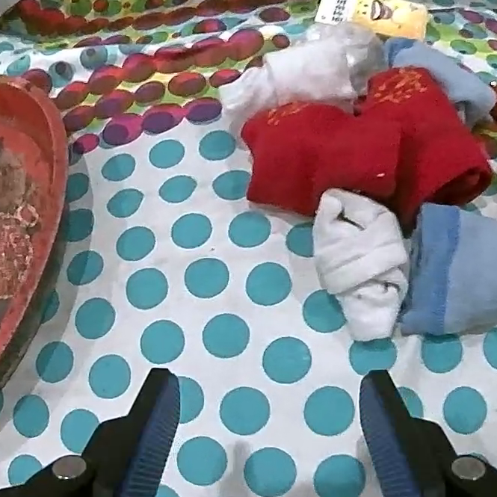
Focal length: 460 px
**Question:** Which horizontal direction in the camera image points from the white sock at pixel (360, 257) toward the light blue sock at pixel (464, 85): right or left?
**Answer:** right

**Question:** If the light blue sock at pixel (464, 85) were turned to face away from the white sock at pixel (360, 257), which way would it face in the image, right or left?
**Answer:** right

